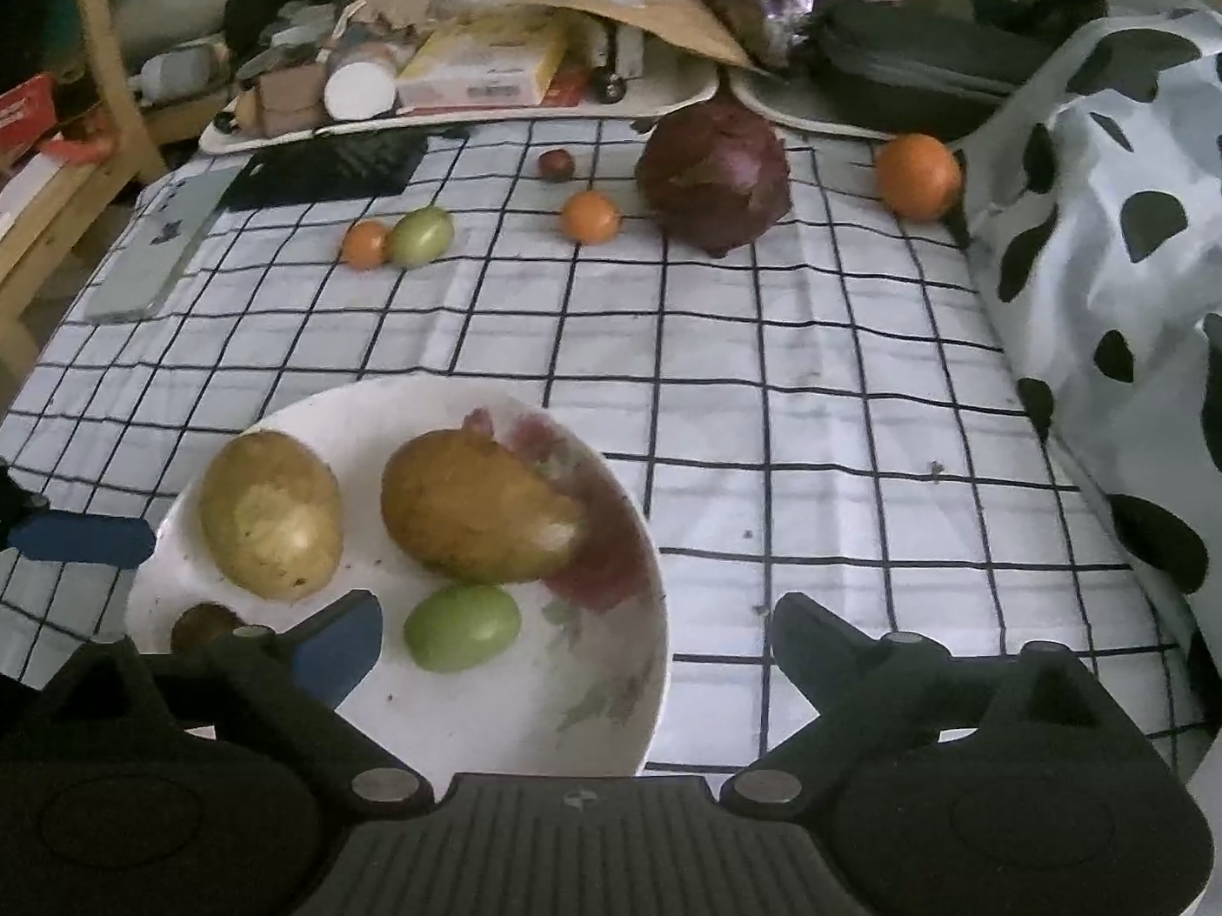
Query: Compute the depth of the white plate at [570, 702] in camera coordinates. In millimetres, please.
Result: 200 millimetres.
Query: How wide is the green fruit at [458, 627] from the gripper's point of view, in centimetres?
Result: 2.7 centimetres.
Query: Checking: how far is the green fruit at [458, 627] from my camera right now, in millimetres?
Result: 198 millimetres.
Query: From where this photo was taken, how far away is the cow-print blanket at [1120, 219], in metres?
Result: 0.229 metres.
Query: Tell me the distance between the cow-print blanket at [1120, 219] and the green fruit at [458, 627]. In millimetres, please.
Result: 355 millimetres.
